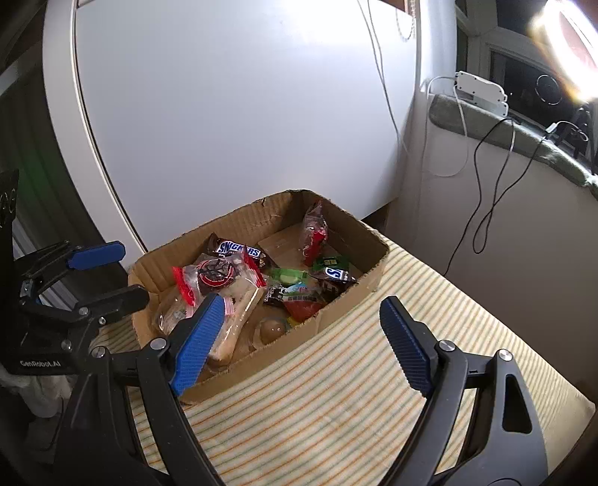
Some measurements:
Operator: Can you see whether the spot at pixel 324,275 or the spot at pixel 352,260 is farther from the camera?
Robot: spot at pixel 352,260
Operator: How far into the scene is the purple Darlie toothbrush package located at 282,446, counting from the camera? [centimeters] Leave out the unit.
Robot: Not found
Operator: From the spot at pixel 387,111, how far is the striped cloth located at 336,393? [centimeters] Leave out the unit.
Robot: 50
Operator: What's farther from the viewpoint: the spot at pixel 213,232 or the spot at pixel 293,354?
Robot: spot at pixel 213,232
